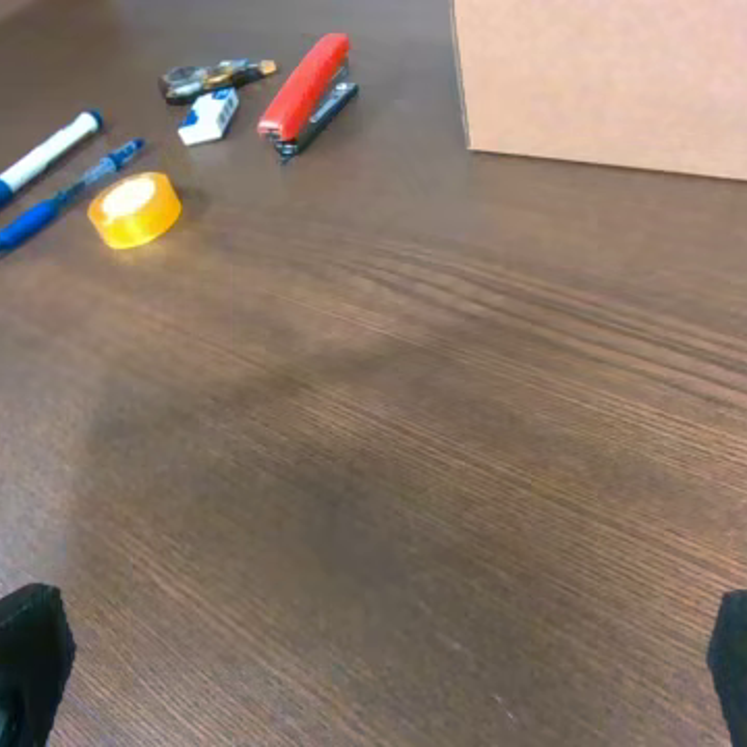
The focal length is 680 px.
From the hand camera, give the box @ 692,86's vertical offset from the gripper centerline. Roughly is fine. Looks like 0.06 m up.
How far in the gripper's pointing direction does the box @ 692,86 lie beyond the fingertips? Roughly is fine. 0.28 m or so.
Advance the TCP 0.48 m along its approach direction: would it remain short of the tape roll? No
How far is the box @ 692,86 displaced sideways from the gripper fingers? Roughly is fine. 0.14 m right, more or less.
